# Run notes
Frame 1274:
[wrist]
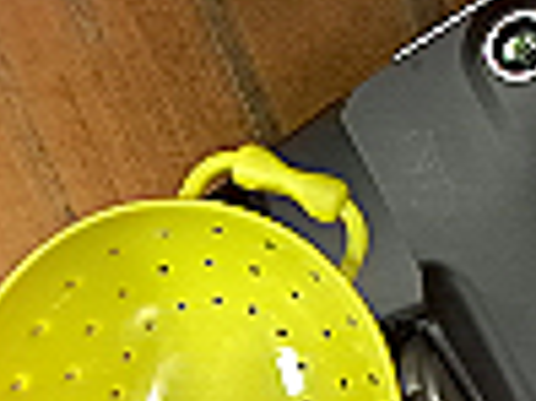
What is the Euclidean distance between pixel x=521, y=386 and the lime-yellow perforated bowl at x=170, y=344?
14.3 inches
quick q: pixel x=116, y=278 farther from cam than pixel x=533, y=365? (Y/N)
N
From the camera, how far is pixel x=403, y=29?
27.1 inches
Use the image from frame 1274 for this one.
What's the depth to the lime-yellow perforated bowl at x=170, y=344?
6.2 inches
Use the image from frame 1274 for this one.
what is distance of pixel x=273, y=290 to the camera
5.9 inches
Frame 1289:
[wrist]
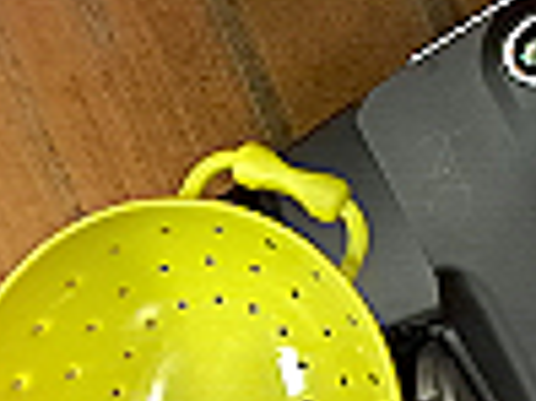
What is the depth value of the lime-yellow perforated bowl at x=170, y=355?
6.3 inches
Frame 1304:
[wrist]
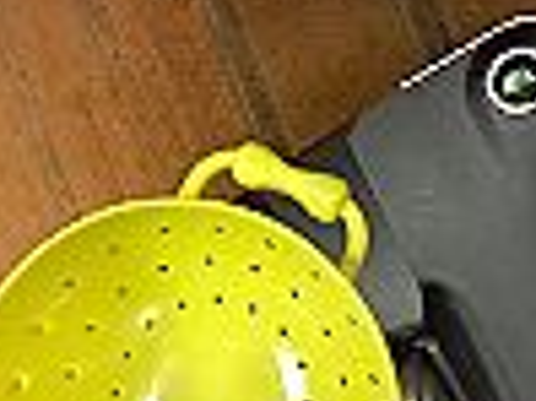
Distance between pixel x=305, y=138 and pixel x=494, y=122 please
17.6 inches
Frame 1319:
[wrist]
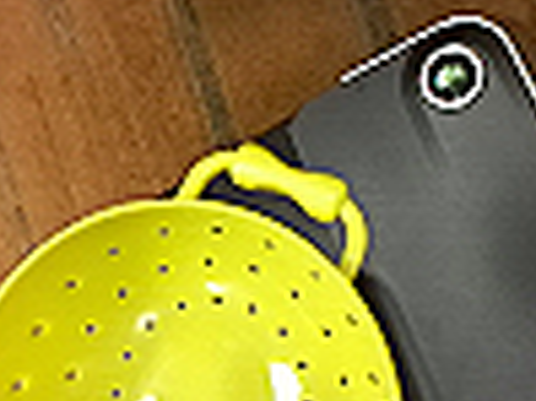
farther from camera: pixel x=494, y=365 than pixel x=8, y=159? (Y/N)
N
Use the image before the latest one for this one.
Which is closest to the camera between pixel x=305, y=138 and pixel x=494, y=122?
pixel x=494, y=122
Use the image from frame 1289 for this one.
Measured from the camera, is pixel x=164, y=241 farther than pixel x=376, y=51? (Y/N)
N
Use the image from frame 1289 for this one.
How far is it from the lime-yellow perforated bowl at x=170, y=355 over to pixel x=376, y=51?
25.7 inches
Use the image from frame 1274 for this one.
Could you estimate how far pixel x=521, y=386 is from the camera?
15.6 inches
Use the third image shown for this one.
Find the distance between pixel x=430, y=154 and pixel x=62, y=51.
37.6 inches
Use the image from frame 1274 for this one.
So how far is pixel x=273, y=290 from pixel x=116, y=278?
1.8 inches
